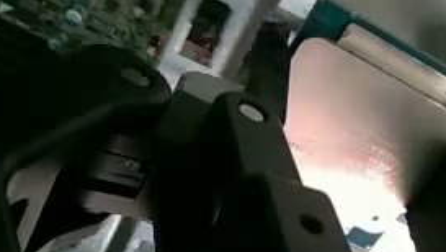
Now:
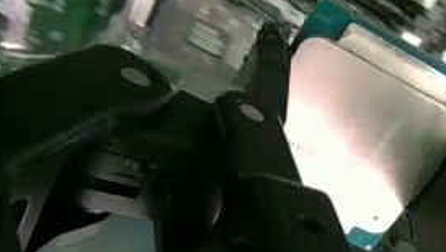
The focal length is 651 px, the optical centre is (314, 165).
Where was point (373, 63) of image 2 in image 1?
moved
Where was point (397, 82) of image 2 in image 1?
moved
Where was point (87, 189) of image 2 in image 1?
on the gripper
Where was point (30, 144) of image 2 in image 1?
on the gripper
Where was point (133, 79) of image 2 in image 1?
on the gripper
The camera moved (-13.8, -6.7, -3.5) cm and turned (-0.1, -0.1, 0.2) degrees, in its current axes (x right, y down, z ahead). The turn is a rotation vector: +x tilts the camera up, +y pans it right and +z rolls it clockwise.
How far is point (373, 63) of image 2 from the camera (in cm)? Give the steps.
Same point in image 1: it moved, so can't triangulate
Estimated depth ~ 13.8 cm
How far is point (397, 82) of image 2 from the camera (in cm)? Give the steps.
Same point in image 1: it moved, so can't triangulate
Estimated depth ~ 13.9 cm
